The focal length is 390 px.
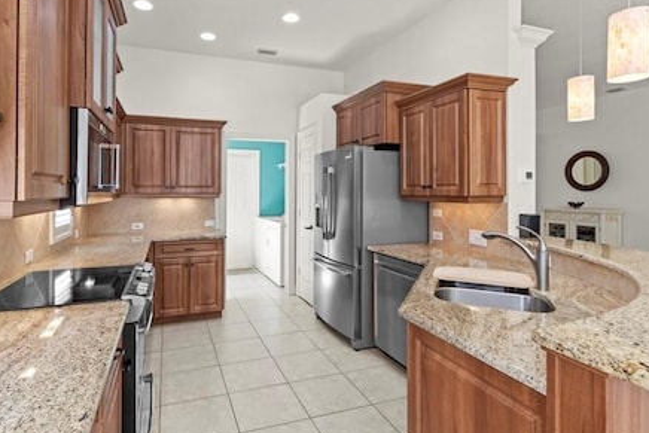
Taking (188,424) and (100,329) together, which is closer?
(100,329)

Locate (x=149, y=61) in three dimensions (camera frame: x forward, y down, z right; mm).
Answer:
(4677, -1968, -2233)

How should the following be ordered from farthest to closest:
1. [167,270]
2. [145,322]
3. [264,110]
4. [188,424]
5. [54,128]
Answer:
[264,110], [167,270], [188,424], [145,322], [54,128]

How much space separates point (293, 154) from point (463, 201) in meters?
2.92

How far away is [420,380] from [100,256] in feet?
8.59

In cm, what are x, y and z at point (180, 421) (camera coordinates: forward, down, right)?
(245, 130, -92)

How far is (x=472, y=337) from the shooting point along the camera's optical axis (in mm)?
1355

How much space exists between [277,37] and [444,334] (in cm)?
406

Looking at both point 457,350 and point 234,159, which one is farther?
point 234,159

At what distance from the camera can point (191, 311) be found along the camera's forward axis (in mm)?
4229

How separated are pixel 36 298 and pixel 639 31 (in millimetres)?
3370

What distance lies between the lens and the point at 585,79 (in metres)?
3.09

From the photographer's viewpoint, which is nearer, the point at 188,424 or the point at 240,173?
the point at 188,424

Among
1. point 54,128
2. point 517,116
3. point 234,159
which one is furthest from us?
point 234,159

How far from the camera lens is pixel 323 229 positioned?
163 inches

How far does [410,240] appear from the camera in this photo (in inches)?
150

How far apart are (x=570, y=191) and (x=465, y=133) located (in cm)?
569

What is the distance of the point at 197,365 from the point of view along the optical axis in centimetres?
324

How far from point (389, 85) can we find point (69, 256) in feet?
10.3

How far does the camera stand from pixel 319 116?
15.6 ft

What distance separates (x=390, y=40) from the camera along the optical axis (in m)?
4.52

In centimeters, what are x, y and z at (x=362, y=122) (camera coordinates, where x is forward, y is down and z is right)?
(401, -98, 37)

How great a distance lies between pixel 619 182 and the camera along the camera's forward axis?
6.81 metres
